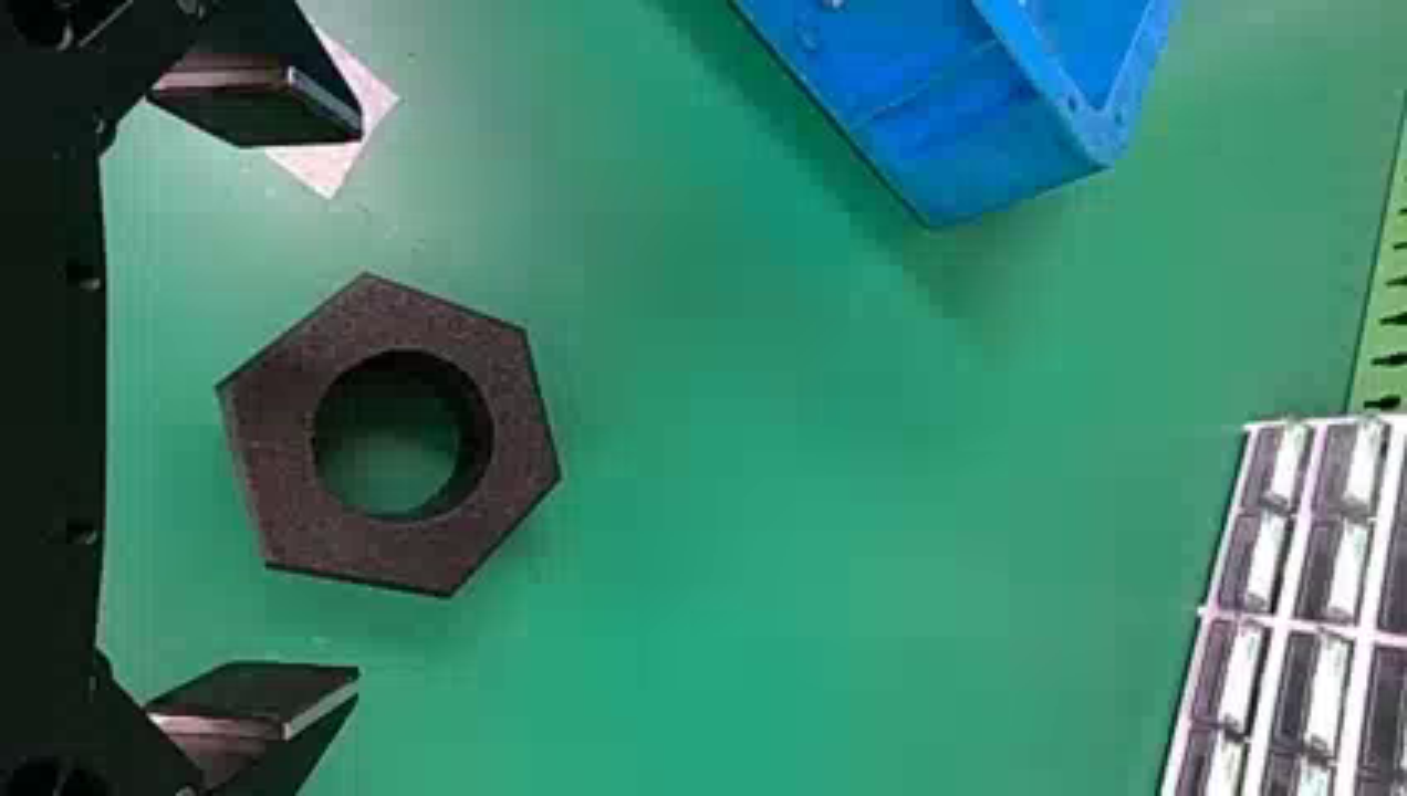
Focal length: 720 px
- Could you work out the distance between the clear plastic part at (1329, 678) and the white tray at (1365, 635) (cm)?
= 3.4
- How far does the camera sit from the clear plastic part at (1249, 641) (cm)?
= 46.5
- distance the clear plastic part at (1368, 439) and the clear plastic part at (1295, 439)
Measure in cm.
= 4.2
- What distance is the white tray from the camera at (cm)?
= 42.7
